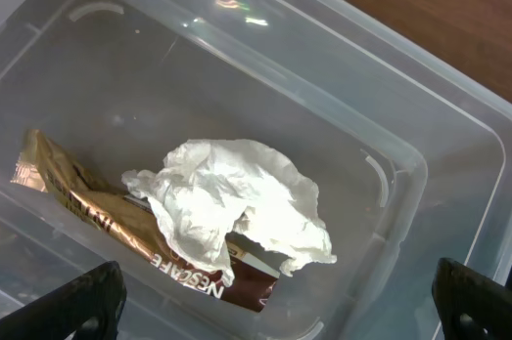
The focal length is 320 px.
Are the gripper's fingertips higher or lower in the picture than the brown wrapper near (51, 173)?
Lower
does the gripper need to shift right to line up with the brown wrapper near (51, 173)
No
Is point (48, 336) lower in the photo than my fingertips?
Yes
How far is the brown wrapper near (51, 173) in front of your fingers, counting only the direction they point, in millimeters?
93
